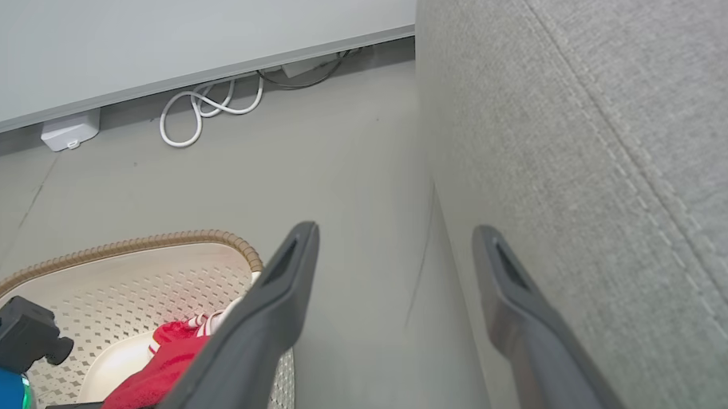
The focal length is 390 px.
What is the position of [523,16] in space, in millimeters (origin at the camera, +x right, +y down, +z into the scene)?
(76, -90, 181)

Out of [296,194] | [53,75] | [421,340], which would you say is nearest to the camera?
[421,340]

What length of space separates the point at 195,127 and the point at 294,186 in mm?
261

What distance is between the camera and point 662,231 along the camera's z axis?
4.08 inches

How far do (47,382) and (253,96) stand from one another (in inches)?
20.88

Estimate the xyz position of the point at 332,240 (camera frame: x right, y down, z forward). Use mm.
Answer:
(-42, 48, 526)

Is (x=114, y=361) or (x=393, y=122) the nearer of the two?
(x=114, y=361)

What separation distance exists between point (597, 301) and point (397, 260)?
0.375m

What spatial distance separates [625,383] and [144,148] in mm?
786

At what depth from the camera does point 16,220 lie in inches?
26.40

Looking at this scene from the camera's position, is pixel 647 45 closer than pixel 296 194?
Yes

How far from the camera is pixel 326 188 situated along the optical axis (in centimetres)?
58.6

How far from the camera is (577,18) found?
0.511 feet

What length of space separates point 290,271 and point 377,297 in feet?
1.277

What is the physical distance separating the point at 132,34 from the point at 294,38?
0.247 metres

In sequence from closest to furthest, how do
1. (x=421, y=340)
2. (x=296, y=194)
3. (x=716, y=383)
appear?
(x=716, y=383) < (x=421, y=340) < (x=296, y=194)

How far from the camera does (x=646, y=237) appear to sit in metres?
0.107

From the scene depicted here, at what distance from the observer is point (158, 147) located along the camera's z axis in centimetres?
71.6

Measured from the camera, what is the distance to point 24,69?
65.3 centimetres

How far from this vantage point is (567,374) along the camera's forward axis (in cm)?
6.0

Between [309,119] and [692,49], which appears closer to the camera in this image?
[692,49]

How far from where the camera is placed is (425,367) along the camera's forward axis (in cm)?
40.4

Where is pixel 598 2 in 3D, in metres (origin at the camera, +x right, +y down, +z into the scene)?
(0.097, -0.085, 0.153)
